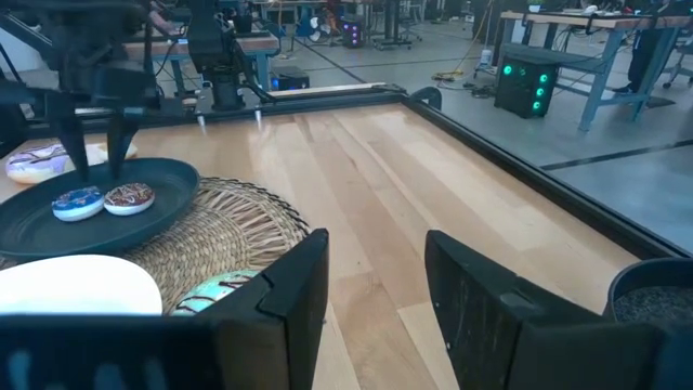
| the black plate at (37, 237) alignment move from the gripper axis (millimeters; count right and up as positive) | -309, -101 |
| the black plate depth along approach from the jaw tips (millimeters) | 207 |
